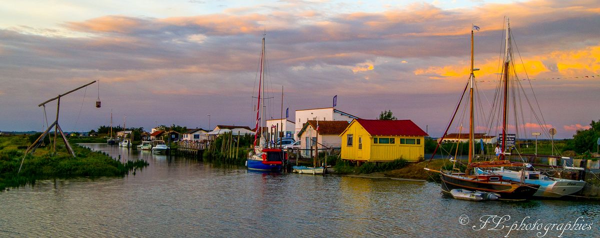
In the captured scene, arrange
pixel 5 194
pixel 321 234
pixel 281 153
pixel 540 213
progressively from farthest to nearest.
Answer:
pixel 281 153
pixel 5 194
pixel 540 213
pixel 321 234

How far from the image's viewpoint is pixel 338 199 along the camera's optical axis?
91.2ft

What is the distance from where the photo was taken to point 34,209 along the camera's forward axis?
76.2ft

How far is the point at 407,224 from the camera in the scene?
20984mm

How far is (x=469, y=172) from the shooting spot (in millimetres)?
28859

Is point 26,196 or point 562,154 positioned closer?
point 26,196

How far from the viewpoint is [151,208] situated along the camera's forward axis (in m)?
24.5

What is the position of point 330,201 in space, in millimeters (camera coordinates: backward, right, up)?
(-26922, 1683, -4517)

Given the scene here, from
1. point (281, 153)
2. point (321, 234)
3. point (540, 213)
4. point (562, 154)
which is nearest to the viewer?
point (321, 234)

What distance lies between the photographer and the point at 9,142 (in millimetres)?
70062

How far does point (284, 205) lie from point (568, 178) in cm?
1571

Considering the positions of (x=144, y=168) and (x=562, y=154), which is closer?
(x=562, y=154)

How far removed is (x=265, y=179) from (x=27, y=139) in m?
55.5

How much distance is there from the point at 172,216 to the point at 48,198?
334 inches

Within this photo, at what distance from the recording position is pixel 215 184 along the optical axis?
3597cm

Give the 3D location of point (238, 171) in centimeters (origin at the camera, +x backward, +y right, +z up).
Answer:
(-4762, -593, -508)

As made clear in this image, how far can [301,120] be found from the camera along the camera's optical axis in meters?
70.8

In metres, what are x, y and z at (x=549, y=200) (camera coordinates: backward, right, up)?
(-26.20, 13.28, -4.34)

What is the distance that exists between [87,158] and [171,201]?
19.6 meters

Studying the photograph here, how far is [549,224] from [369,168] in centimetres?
1929

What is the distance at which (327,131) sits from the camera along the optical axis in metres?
50.5

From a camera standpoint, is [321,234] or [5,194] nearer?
[321,234]

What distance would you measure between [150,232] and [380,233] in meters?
9.01
